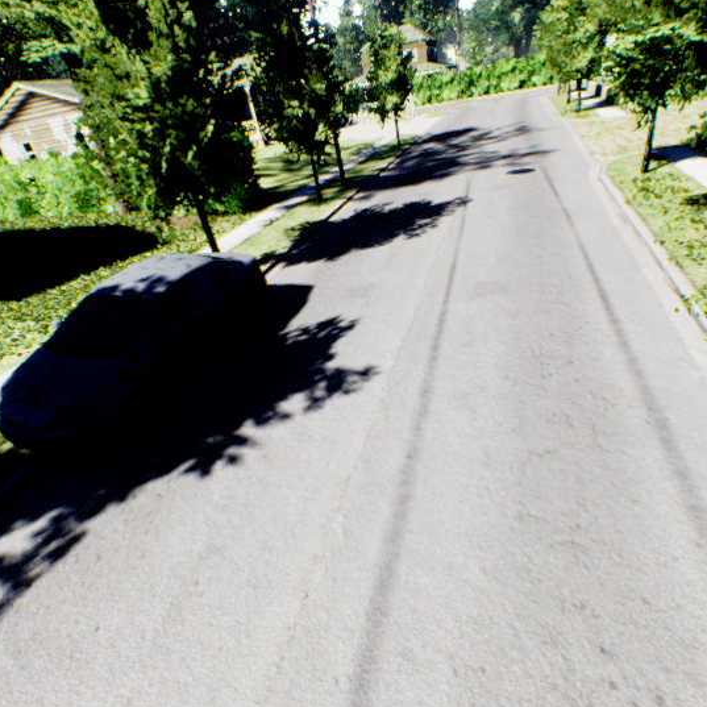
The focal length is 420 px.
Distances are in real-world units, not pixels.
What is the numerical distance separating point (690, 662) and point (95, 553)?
5393 mm

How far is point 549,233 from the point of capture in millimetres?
9948

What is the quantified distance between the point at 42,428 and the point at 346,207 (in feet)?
41.1

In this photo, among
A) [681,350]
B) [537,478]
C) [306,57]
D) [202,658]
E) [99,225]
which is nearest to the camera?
[202,658]

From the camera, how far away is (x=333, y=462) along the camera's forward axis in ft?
16.7

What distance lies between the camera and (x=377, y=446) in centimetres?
517

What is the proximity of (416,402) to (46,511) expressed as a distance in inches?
188

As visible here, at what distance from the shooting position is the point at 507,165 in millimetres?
16947

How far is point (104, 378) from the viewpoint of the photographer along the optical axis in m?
5.82

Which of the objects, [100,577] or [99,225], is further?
[99,225]

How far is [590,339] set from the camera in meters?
6.18

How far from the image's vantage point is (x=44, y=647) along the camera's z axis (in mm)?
3936

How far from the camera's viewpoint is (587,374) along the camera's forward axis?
18.2 ft

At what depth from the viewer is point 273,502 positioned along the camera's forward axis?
4.77 m

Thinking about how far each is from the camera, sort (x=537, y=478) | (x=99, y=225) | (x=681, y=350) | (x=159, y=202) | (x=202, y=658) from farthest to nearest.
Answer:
(x=99, y=225), (x=159, y=202), (x=681, y=350), (x=537, y=478), (x=202, y=658)

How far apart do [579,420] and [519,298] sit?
10.7 feet

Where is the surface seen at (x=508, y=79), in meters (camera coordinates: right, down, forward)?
(19.22, -33.77, 50.19)

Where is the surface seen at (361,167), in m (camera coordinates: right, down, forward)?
(0.46, -9.75, 21.83)

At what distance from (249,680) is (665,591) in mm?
3336

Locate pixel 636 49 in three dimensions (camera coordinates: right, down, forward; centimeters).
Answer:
(758, -813, 1071)

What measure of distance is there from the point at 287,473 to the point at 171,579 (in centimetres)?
151

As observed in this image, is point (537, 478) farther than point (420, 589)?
Yes

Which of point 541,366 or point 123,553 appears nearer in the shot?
point 123,553
